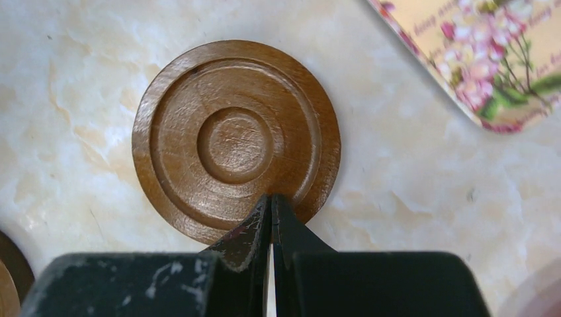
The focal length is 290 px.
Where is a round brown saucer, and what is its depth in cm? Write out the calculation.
Position in the image: (236, 140)
Opposite edges: (133, 160), (335, 115)
Size in pixels = sqrt((335 - 133)^2 + (160 - 115)^2) = 207 px
Physical size: about 11.0 cm
Distance = focal length * physical size / size in pixels = 290 * 11.0 / 207 = 15.4 cm
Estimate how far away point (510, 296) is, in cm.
16.0
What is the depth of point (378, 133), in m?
0.155
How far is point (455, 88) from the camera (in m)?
0.149
